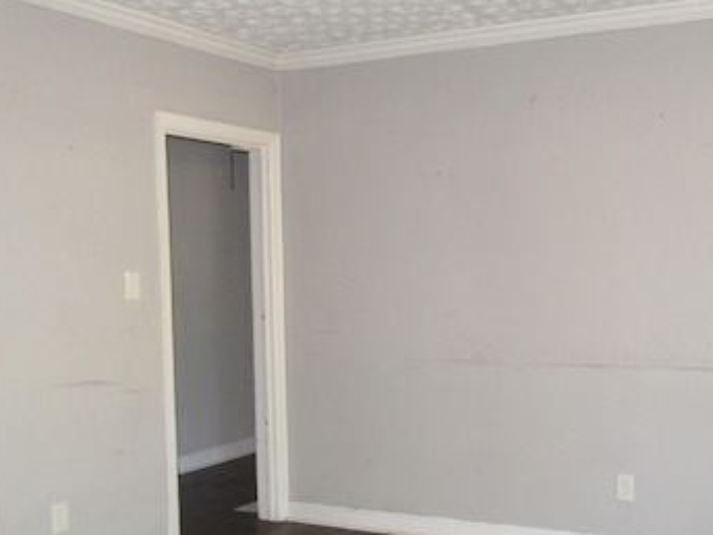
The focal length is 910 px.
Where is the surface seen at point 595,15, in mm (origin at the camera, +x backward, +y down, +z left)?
(-4050, -1117, -1067)

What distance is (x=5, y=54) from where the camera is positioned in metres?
3.69

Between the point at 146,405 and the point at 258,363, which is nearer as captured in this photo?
the point at 146,405

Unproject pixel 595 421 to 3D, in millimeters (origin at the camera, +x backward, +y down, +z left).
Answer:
(-4080, 712, -1105)

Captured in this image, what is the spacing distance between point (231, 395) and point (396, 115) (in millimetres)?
2802

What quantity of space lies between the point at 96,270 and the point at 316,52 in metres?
1.64

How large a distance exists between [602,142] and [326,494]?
91.3 inches

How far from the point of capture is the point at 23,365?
3.69 meters

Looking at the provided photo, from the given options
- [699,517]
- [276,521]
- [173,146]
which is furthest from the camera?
[173,146]

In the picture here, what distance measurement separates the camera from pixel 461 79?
4466mm

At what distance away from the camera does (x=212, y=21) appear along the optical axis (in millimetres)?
4249

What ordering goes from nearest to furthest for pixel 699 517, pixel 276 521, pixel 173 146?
pixel 699 517 → pixel 276 521 → pixel 173 146

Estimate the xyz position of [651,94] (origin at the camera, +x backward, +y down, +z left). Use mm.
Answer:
(-3971, -766, -1305)

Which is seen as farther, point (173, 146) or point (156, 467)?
point (173, 146)

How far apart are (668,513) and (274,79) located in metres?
2.97

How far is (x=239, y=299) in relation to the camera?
6730 mm

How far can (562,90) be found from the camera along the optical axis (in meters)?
4.19

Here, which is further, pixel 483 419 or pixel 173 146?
pixel 173 146

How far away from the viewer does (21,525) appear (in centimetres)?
367

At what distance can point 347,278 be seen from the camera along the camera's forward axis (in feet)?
15.7

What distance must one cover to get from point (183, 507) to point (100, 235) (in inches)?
78.2

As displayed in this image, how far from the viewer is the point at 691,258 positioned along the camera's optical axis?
386cm

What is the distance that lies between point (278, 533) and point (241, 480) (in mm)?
1246
